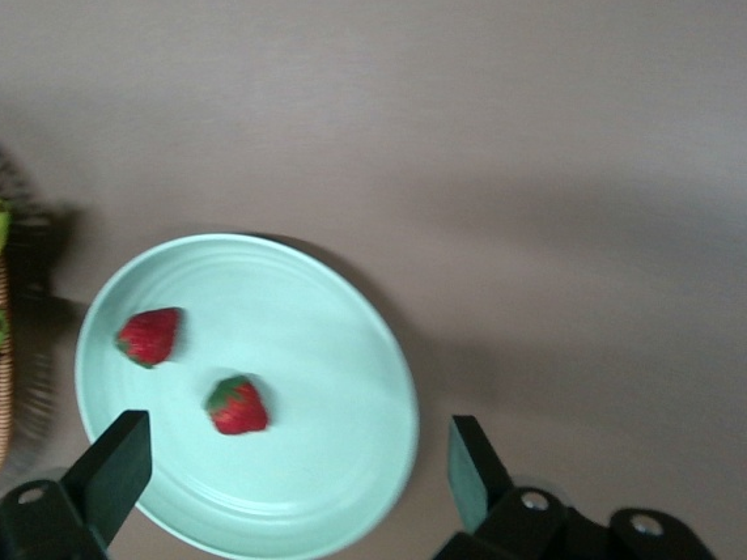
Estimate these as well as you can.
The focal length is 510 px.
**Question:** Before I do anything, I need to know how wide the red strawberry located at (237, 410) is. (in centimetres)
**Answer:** 2.8

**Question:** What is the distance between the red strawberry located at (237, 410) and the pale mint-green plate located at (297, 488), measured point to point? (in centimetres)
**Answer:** 7.1

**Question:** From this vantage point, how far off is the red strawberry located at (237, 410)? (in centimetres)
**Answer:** 27.5

